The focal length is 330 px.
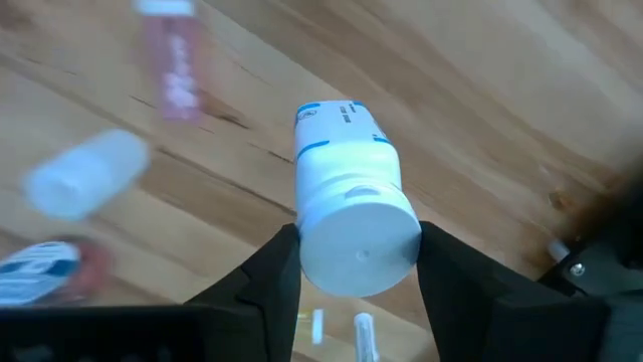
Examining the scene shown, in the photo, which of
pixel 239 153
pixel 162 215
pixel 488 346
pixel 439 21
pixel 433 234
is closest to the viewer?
pixel 488 346

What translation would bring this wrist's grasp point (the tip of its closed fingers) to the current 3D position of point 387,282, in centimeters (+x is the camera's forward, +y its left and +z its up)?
(-0.4, -0.8, -1.4)

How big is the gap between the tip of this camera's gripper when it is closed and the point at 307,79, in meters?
0.117

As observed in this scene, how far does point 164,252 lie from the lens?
0.249 metres

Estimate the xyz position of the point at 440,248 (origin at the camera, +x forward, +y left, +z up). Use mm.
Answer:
(84, -29, -17)

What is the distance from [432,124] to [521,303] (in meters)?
0.163

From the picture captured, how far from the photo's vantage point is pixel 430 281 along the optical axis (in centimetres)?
8.8

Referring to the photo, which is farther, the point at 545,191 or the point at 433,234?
the point at 545,191

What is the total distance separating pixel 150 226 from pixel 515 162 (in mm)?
264

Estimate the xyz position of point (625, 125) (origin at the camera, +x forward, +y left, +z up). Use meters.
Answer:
(0.210, -0.193, 0.037)

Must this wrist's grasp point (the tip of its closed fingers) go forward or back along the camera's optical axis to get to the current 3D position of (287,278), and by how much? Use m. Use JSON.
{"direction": "back", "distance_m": 0.027}

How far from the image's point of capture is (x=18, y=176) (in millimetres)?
218

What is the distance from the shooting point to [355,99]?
0.651 feet

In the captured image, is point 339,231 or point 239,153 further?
point 239,153

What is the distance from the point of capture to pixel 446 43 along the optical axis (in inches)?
7.30

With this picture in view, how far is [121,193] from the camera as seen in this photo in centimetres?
22.6

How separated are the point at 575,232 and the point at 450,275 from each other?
0.236 metres

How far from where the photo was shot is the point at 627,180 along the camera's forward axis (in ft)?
0.750

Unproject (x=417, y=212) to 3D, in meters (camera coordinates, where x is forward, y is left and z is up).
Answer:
(0.237, -0.064, -0.022)

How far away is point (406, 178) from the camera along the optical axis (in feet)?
0.735

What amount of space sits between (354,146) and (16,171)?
243 mm

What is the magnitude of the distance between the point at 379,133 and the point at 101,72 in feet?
0.563

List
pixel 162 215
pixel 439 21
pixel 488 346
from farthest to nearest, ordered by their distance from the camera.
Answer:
pixel 162 215 → pixel 439 21 → pixel 488 346

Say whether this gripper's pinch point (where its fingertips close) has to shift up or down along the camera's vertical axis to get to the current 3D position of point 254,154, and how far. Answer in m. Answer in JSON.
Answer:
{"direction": "up", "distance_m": 0.037}

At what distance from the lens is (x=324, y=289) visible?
105 mm

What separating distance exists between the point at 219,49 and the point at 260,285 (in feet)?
0.525

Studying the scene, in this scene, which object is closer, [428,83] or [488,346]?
[488,346]
